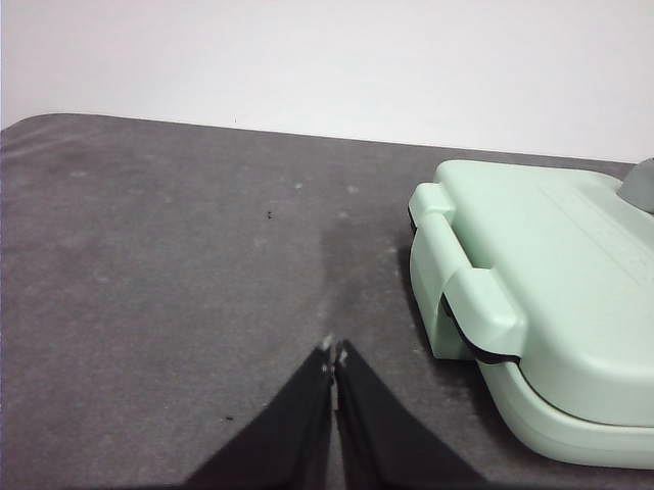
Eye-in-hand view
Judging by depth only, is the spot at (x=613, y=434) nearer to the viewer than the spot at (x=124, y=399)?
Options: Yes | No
Yes

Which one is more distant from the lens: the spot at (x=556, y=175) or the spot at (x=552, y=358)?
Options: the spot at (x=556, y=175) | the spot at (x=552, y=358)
the spot at (x=556, y=175)

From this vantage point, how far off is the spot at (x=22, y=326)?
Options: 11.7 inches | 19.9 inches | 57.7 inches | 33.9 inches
11.7 inches

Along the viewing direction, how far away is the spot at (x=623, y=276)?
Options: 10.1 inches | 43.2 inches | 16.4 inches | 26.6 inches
10.1 inches

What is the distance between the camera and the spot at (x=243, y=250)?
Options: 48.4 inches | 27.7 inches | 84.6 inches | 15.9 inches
15.9 inches

